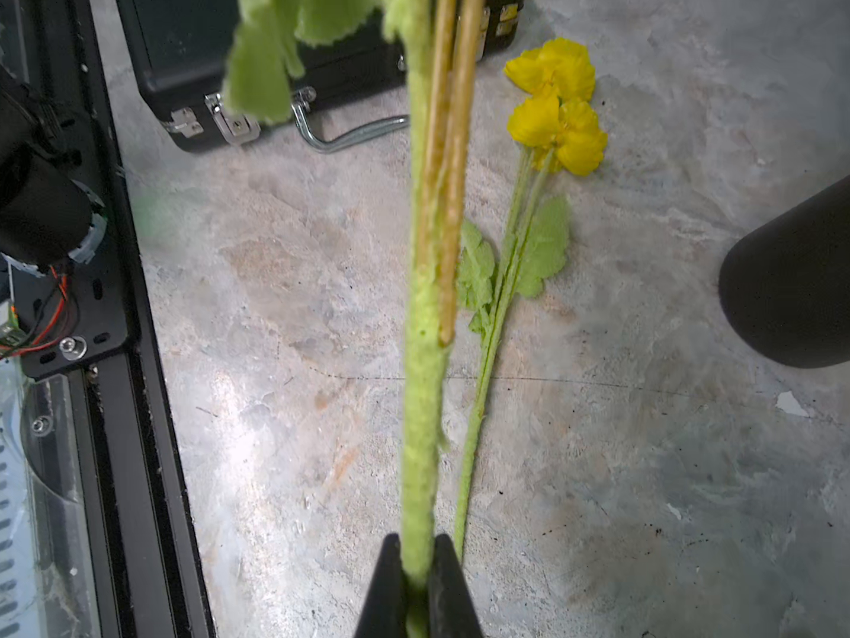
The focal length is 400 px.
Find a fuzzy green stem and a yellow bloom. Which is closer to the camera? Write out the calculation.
Fuzzy green stem: at (515, 239), depth: about 28.7 cm
Yellow bloom: at (551, 69), depth: about 32.4 cm
Compare the depths: 28.7 < 32.4
Closer: fuzzy green stem
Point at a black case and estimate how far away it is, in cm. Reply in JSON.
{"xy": [180, 14], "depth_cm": 28.1}
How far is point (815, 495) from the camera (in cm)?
26.2
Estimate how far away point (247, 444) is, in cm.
26.1
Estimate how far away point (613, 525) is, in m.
0.253
